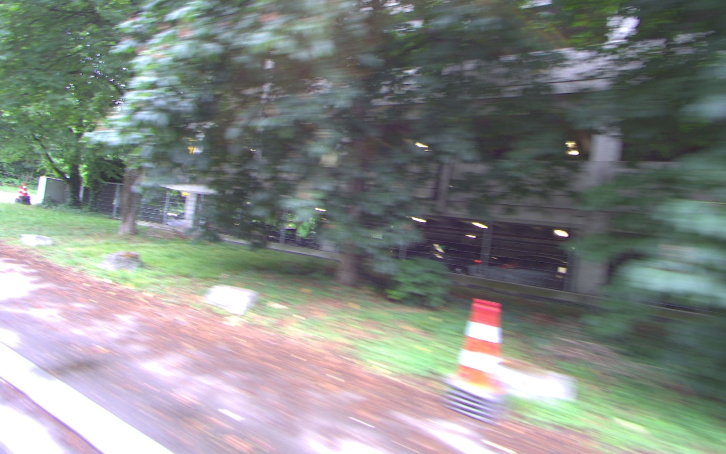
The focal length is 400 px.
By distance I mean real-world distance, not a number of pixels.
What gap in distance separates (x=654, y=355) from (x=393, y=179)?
4.47 m

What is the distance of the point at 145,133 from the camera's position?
531 cm

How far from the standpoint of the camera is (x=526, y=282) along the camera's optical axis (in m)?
10.5

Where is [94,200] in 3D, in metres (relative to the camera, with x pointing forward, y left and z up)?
(22.54, 14.89, 1.42)

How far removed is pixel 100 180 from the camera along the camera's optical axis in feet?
67.8

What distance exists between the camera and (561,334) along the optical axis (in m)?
6.28

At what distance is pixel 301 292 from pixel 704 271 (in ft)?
18.5

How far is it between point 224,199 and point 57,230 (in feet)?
26.4

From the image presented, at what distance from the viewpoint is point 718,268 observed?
2.99 metres

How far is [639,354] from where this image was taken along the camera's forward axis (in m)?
5.46

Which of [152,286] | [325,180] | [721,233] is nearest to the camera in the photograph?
[721,233]

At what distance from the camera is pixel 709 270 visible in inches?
118

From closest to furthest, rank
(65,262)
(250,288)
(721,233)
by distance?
(721,233) → (250,288) → (65,262)

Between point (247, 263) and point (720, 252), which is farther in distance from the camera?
point (247, 263)

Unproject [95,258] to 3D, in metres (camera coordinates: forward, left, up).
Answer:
(8.52, 5.63, -0.64)

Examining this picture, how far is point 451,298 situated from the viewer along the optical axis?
26.4ft

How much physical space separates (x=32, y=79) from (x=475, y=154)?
11.2 metres

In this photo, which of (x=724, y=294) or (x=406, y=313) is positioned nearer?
(x=724, y=294)

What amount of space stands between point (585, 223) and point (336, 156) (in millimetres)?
7490

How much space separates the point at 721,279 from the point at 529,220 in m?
7.70

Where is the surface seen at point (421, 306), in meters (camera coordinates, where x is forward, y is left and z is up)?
(7.01, -1.04, -1.36)

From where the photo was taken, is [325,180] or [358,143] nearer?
[325,180]

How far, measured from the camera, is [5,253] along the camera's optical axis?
853 cm
